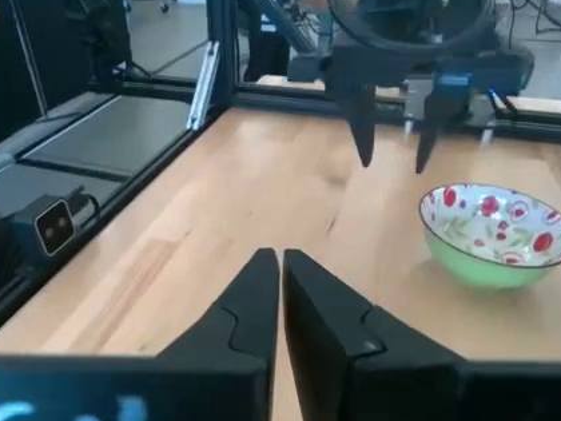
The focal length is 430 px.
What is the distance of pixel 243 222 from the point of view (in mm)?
522

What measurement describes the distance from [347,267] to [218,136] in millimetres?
406

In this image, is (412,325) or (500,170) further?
(500,170)

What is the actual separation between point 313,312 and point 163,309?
0.339 m

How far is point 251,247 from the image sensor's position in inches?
18.83

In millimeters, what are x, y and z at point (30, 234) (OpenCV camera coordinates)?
(-236, 23, 383)

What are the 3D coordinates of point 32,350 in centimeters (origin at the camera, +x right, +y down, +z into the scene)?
(-20.4, 11.6, 33.7)

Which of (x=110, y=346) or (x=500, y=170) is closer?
(x=110, y=346)

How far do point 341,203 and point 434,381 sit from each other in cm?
53.2

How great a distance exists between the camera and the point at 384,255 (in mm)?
475

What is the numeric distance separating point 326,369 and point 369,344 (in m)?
0.012

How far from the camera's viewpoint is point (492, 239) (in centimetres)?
45.5

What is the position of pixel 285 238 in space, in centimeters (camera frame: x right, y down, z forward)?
(0.4, 3.2, 49.7)

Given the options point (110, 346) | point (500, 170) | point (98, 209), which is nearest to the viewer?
point (110, 346)

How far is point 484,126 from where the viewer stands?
70.9 centimetres

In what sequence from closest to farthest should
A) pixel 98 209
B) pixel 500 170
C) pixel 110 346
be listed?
1. pixel 110 346
2. pixel 98 209
3. pixel 500 170

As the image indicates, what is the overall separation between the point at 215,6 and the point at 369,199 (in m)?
0.385

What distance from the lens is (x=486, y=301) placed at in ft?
1.380

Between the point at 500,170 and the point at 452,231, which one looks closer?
the point at 452,231

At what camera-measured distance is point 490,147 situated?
737 millimetres

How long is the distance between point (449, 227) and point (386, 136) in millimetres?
350

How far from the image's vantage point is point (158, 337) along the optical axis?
1.174 feet

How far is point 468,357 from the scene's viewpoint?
36.1 cm
